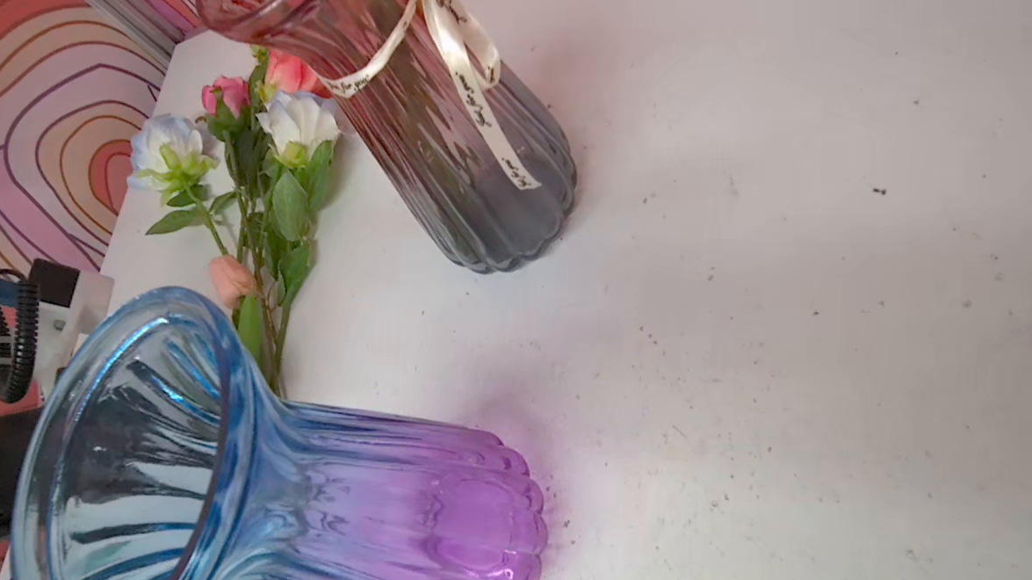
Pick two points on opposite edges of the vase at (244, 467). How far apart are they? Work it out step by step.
True span ≈ 20.0 cm
Edges: (18, 486), (507, 447)
Span in the image = √((507 - 18)² + (486 - 447)²) = 491 px
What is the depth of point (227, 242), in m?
0.573
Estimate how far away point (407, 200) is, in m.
0.337
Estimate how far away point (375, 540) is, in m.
0.220
